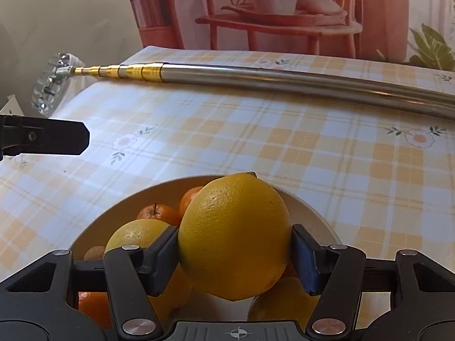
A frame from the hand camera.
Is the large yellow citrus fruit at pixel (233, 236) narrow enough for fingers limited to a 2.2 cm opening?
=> nope
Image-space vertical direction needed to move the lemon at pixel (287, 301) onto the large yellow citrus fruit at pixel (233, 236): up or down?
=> up
